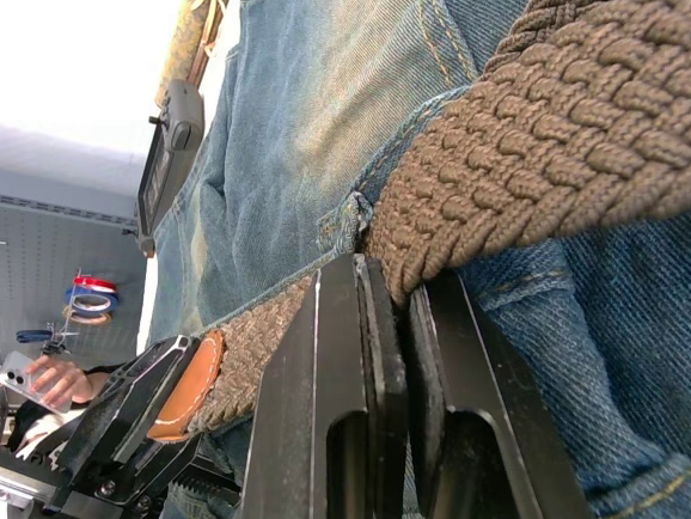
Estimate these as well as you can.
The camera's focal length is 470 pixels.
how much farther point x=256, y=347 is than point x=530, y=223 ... 0.073m.
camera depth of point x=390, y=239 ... 0.089m.
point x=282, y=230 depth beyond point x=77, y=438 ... 0.051m.
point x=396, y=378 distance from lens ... 0.063m.
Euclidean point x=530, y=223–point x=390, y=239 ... 0.028m.
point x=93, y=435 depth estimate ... 0.168m.
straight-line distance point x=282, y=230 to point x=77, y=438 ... 0.119m.
